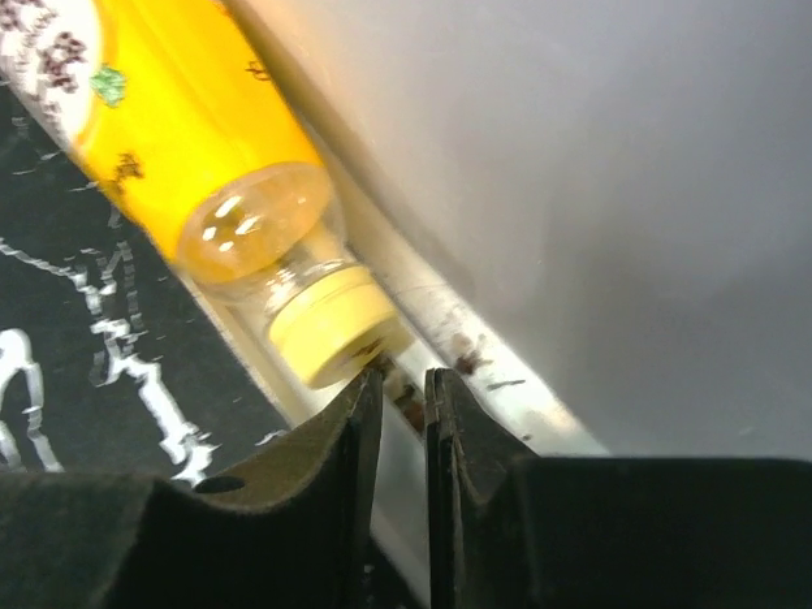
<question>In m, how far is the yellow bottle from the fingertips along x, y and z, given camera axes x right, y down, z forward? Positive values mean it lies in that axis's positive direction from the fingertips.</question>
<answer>-0.060, -0.072, -0.021</answer>
